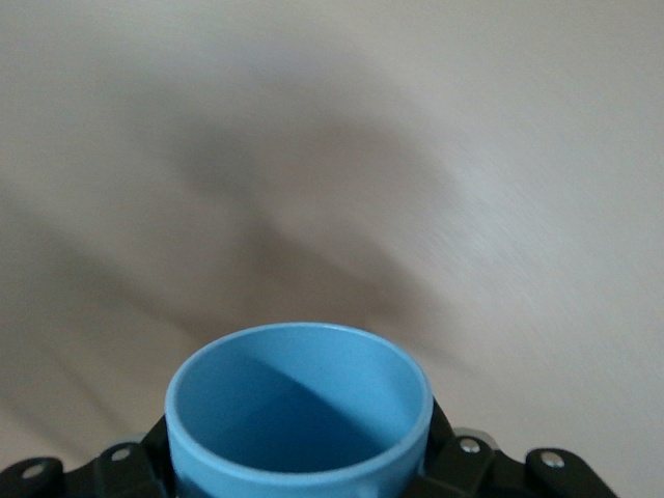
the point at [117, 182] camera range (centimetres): 18.9
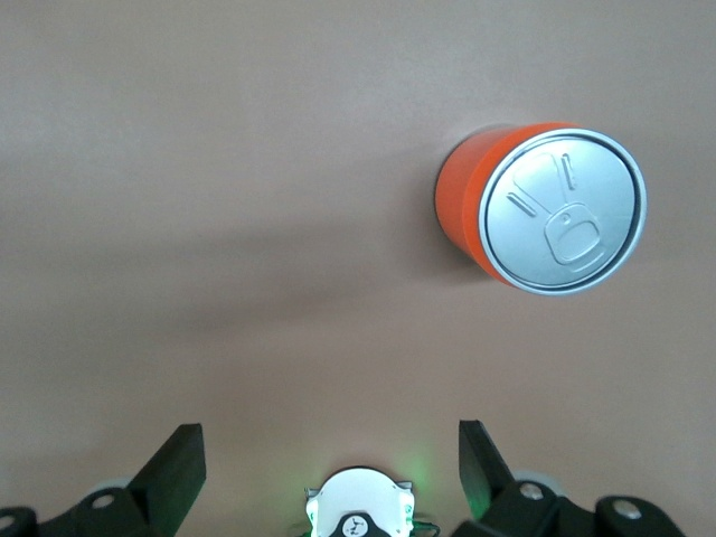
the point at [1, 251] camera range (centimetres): 64.6
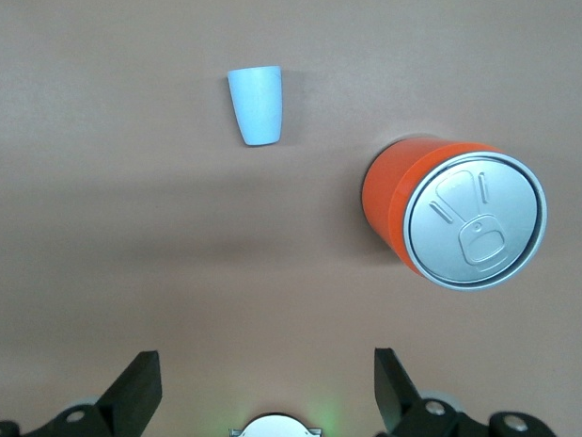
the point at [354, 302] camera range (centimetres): 66.1
